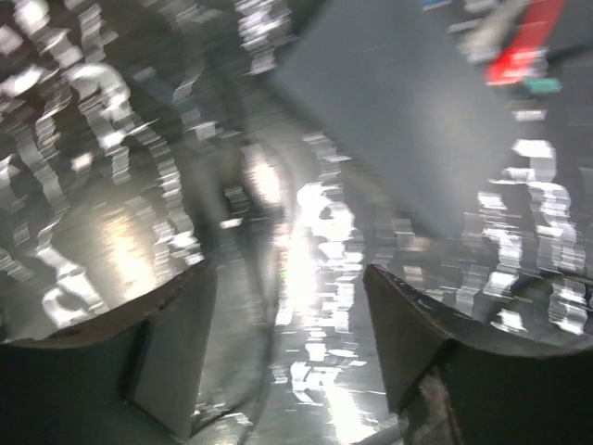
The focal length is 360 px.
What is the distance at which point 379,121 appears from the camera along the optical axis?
0.212 meters

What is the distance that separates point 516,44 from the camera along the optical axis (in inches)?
9.96

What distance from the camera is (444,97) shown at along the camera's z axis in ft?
0.722

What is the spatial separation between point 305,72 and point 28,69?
0.145m

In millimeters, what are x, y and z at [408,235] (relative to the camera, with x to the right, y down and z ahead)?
(79, 7, 258)

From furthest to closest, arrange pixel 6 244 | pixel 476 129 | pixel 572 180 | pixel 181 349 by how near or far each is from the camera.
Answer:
pixel 572 180 → pixel 476 129 → pixel 6 244 → pixel 181 349

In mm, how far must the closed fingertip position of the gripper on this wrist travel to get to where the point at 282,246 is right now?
88

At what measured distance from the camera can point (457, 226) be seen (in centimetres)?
25.3

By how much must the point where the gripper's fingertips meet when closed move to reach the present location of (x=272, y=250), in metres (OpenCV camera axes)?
(-0.014, -0.003, 0.087)

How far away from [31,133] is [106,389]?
7.35 inches

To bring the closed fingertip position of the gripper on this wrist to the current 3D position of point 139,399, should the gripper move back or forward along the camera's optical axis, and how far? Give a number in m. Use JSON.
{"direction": "back", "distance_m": 0.073}

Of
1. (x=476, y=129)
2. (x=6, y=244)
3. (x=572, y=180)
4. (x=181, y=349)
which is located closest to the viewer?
(x=181, y=349)

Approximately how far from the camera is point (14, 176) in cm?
19.3

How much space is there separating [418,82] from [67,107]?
199mm

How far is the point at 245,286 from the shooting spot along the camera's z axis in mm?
235

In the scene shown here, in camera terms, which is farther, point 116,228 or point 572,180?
point 572,180

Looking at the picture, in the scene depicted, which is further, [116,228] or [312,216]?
[312,216]

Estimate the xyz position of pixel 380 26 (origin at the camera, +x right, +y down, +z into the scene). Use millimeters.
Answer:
(47, -113, 203)

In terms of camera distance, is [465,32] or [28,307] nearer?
[28,307]

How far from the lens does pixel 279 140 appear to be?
0.737ft

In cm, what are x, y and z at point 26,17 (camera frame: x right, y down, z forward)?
(-13.8, -10.6, 18.3)

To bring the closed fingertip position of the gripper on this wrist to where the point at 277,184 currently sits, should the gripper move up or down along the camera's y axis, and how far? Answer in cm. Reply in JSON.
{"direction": "up", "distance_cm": 4.5}

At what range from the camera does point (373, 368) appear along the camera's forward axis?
271 mm

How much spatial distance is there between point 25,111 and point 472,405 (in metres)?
0.235

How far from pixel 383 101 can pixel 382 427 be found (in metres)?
0.244

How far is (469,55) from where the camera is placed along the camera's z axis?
21.9 cm

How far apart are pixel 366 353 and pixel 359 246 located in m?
0.083
